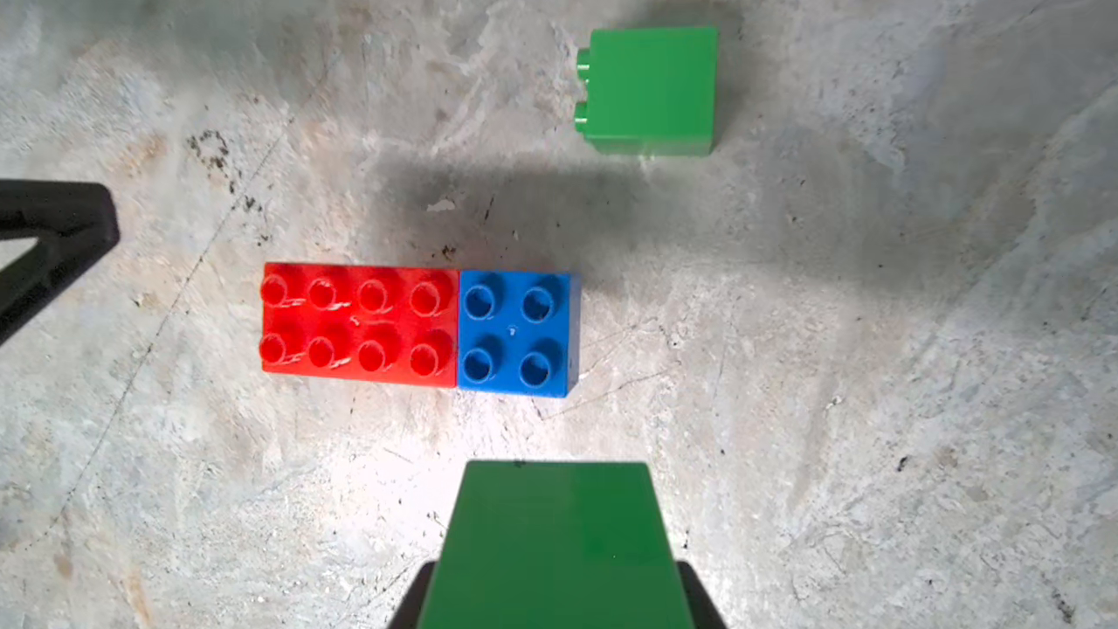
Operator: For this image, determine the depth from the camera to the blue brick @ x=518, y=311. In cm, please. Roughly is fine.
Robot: 16
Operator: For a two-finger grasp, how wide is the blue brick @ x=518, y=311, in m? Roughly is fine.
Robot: 0.03
